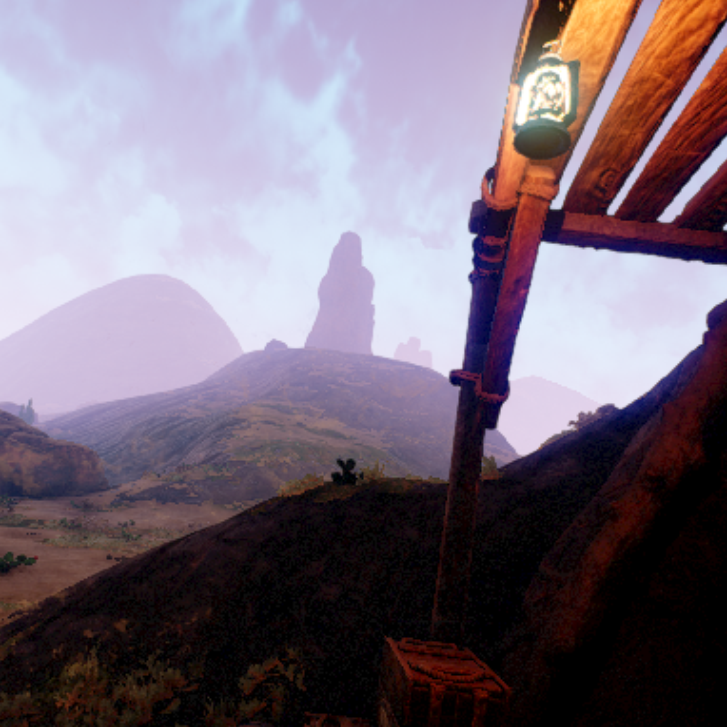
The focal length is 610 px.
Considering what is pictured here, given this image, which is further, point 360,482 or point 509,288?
point 360,482

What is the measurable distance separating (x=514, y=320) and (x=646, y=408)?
4399 millimetres

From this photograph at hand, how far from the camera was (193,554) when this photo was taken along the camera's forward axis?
7649mm

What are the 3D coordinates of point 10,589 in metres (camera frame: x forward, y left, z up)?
(11.66, 6.55, -4.21)

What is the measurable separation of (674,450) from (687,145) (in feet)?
7.59

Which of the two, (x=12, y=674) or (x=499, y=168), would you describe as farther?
(x=12, y=674)

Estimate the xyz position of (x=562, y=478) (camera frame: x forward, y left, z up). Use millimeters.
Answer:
(7612, -2539, -1458)

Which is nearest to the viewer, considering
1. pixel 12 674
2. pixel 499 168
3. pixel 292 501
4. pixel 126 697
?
pixel 499 168

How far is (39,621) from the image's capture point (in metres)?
7.53

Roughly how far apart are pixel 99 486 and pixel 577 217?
125 feet

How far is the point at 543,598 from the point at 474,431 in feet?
5.13

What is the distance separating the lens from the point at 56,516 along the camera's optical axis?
26.3 metres

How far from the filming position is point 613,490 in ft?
17.5

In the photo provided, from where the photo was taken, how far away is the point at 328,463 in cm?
4571

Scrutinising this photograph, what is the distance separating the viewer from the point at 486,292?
16.9 feet

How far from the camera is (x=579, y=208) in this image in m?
4.60

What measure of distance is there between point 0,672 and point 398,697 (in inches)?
201

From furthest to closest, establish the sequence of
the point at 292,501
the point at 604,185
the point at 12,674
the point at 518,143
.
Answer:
the point at 292,501 → the point at 12,674 → the point at 604,185 → the point at 518,143

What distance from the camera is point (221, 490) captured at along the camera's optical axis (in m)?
37.7

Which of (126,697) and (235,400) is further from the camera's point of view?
(235,400)

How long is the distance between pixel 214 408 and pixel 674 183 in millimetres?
70748

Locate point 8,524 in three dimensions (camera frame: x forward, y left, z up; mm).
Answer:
(21646, 12221, -5569)

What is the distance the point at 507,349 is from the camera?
4605mm
